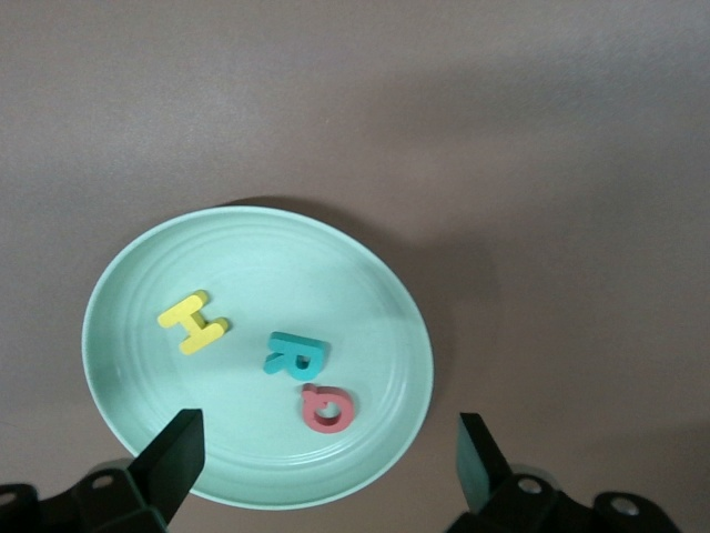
**What's the distance between the gripper's fingertips and the mint green plate at x=277, y=271? Answer in a sentence.**
Distance from the claw tips to the mint green plate at x=277, y=271 is estimated at 11.0 centimeters.

